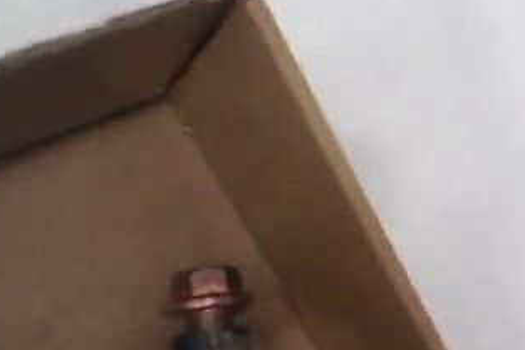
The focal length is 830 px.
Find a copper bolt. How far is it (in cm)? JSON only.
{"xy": [207, 292], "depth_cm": 21.1}
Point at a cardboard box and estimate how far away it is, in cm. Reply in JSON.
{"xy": [29, 200], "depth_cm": 21.1}
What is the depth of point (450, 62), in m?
0.274
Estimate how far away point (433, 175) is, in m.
0.262
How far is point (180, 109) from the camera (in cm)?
22.8
